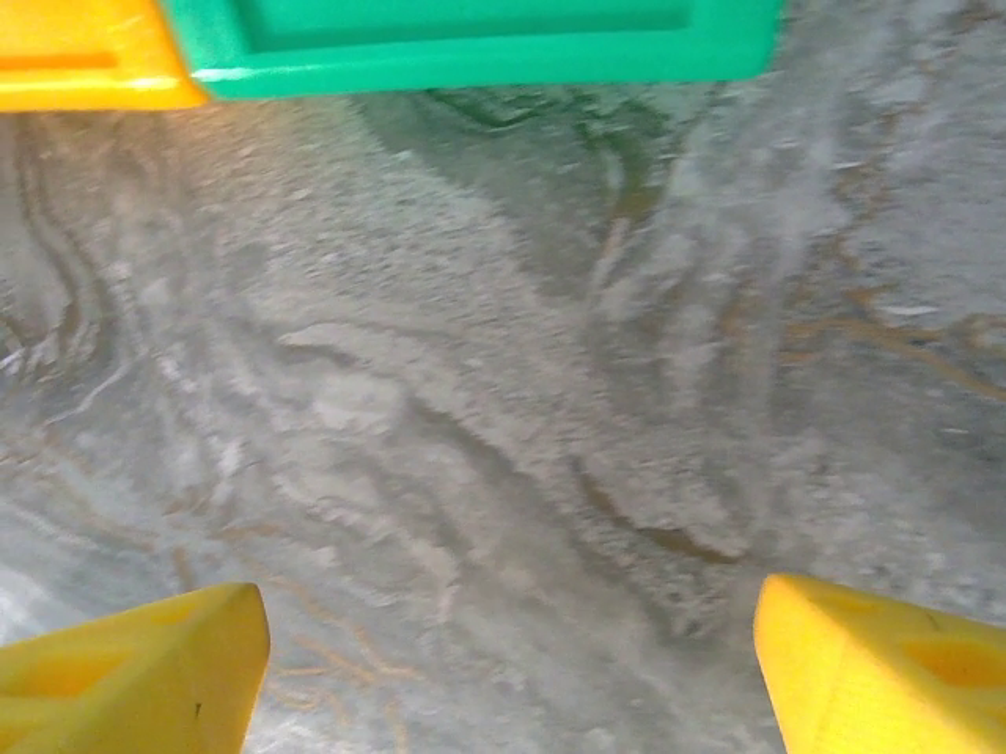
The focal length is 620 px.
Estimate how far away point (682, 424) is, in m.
0.134
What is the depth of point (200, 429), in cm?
15.9
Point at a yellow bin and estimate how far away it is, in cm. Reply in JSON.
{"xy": [71, 54], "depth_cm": 13.8}
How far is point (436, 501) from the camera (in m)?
0.143
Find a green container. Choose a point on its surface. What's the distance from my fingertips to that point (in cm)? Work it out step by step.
Where the fingertips would meet: pixel (512, 609), depth ≈ 9.3 cm
Green container: pixel (245, 47), depth ≈ 12.7 cm
Ahead = object depth − fingertip depth = 12.7 − 9.3 = 3.4 cm
Right of the fingertips ≈ -5.5 cm
Down from the fingertips ≈ -10.4 cm
Distance = √(ahead² + right² + down²) = √(3.4² + (-5.5)² + (-10.4)²) = 12.2 cm
